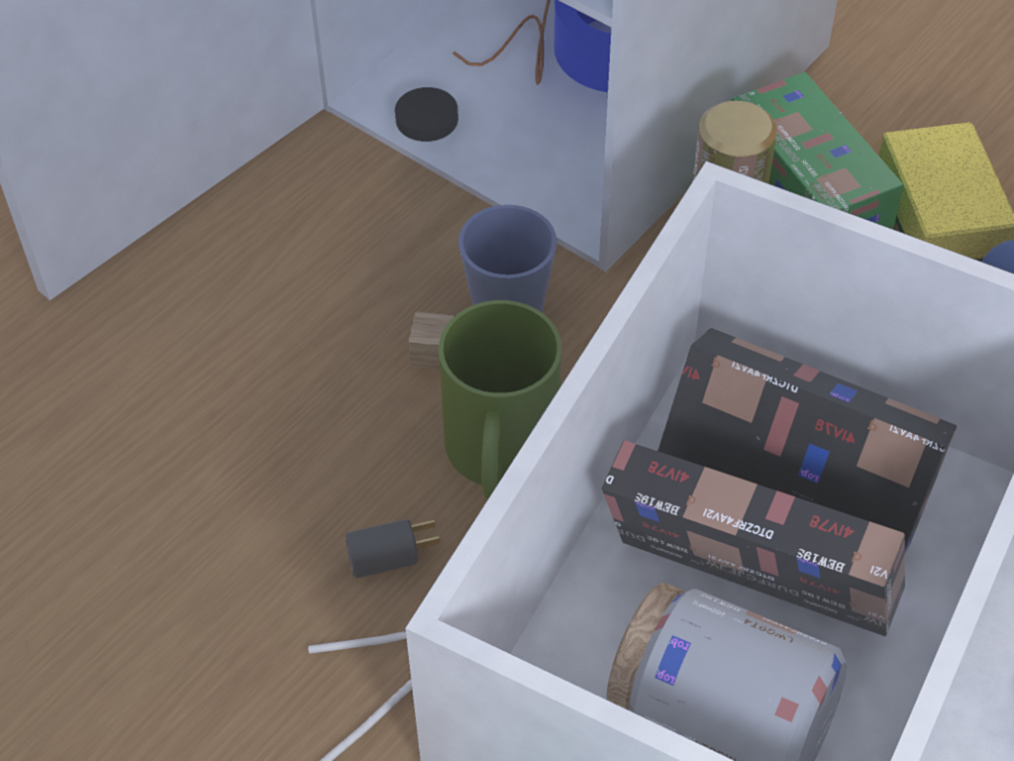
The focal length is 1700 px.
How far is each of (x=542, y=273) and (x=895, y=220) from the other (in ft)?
0.978

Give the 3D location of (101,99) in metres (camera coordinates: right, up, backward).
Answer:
(-0.277, 0.192, -1.157)

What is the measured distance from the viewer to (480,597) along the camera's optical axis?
944 mm

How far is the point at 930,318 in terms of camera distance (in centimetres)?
106.7

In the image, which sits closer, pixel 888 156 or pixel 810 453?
pixel 810 453

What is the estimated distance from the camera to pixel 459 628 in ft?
3.048

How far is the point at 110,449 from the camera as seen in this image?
1.158 metres

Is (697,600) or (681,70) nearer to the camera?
(697,600)

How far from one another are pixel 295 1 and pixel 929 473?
1.885 ft

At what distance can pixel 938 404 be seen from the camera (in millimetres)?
1123

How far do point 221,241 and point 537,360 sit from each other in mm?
287

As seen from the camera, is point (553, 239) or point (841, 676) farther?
point (553, 239)

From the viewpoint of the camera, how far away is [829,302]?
1103 millimetres

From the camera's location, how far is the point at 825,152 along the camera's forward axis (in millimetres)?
1221

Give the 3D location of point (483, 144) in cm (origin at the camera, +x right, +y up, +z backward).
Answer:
(-1.8, 18.4, -132.2)

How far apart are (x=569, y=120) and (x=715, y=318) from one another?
25.0 centimetres

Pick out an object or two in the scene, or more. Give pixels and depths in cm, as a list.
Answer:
- jar [727, 677]: 92.3 cm
- sponge [948, 189]: 124.1 cm

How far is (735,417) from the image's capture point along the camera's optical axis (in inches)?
42.69
